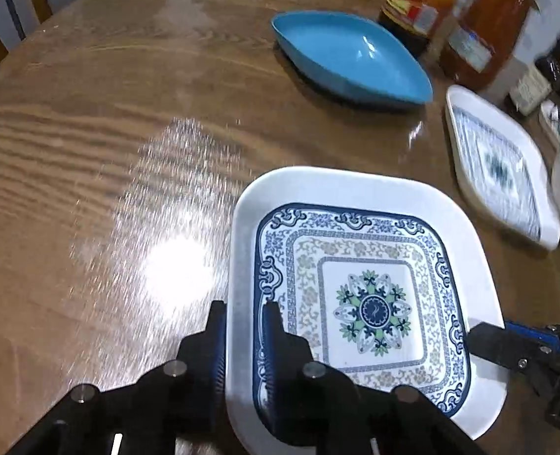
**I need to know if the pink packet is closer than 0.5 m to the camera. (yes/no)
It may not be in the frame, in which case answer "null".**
null

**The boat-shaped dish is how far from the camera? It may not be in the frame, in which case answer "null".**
The camera is 0.262 m from the boat-shaped dish.

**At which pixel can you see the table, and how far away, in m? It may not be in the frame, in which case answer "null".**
(75, 188), 0.166 m

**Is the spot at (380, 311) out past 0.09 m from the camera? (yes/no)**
Yes

